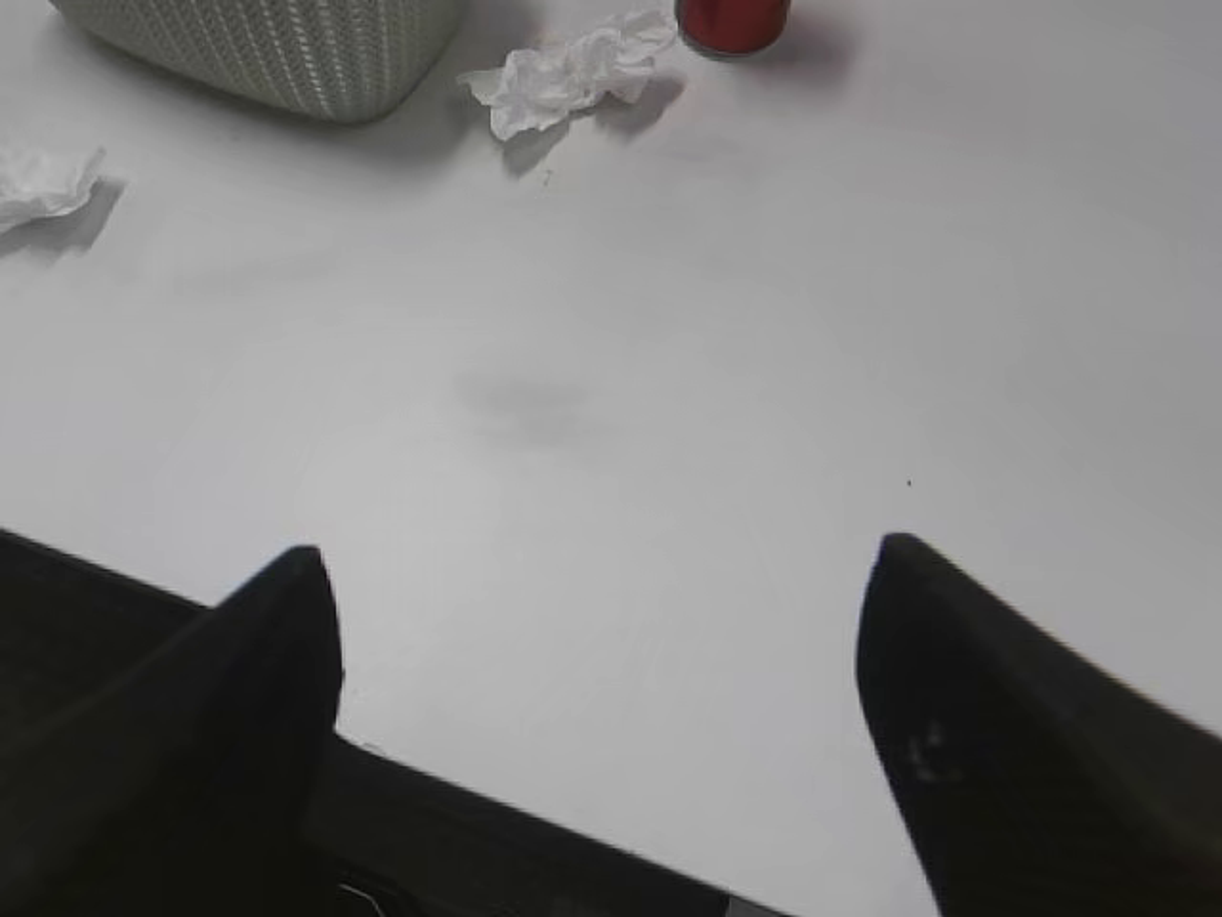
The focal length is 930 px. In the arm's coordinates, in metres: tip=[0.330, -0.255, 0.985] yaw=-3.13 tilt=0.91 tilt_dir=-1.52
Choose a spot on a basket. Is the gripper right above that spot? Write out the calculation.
Basket: at (289, 46)
Where the gripper would land: (627, 793)
Offset right in the picture ~ -0.127 m
Offset up in the picture ~ 0.272 m
Picture right, in the arm's axes = (cos(yaw), sin(yaw)) = (cos(-3.13), sin(-3.13)) = (-1.000, -0.012)
Picture up, in the arm's axes = (-sin(yaw), cos(yaw)) = (0.012, -1.000)
Move = offset right * picture right + offset up * picture up = -0.127 * (-1.000, -0.012) + 0.272 * (0.012, -1.000) = (0.130, -0.270) m
New position = tip + move = (0.330, -0.255) + (0.130, -0.270) = (0.460, -0.525) m
Distance to move = sqrt(0.130**2 + (-0.270)**2) = 0.300 m
Lined up (within 0.02 m)? 0.300 >= 0.02, so no
